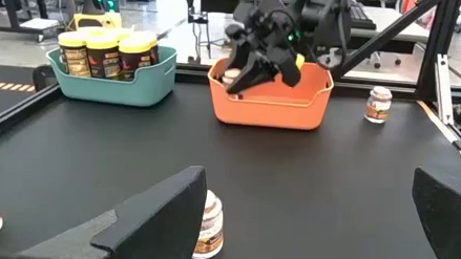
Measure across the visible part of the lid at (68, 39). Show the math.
Physical span: about 4.6 cm
Edge pixels: (58, 39), (85, 39)
Span in the image = 85 - 58 = 27 px
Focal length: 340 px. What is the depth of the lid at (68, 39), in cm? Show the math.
Depth = focal length * physical span / span in the image = 340 * 4.6 / 27 = 57.9 cm
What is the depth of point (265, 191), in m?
0.430
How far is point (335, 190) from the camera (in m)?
0.444
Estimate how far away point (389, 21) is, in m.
1.181
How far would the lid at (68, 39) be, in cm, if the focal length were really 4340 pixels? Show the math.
Depth = focal length * physical span / span in the image = 4340 * 4.6 / 27 = 739.4 cm
